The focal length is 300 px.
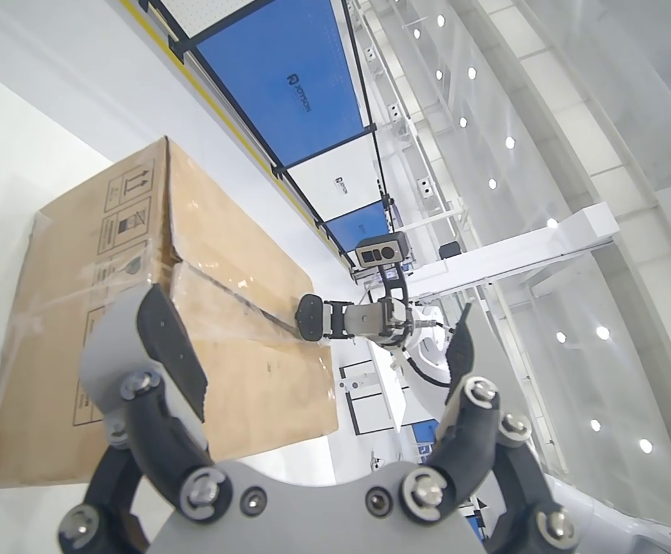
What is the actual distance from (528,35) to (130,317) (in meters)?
6.586

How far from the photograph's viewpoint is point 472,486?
64mm

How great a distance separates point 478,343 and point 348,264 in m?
5.270

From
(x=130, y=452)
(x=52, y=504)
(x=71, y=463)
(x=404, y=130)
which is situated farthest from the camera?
(x=404, y=130)

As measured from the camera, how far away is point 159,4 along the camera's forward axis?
1.630 meters

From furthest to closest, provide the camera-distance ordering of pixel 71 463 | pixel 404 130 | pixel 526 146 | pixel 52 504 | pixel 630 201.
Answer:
pixel 404 130, pixel 526 146, pixel 630 201, pixel 52 504, pixel 71 463

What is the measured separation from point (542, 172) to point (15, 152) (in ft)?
20.415

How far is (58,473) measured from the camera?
0.148 m

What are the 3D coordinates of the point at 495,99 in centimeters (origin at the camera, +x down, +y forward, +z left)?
(-309.7, 537.0, -278.0)

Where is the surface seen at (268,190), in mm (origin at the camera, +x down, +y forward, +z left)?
(-807, 2778, 624)

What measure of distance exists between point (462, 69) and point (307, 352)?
7.013 m

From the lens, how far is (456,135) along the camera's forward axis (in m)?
6.371

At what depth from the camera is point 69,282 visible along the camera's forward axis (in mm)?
200

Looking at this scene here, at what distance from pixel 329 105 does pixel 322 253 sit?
73.45 inches

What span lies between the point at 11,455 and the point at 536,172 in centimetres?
635.2

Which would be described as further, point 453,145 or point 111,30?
point 453,145

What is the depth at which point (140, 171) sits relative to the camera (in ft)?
0.724

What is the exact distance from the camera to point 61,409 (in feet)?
0.534

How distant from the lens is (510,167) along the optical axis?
5.384m

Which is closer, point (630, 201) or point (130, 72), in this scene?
point (130, 72)

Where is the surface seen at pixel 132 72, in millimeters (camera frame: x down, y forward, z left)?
(-1035, 1420, 1020)

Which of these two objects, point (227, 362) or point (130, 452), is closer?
point (130, 452)

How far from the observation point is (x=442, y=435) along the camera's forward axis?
7.8 centimetres
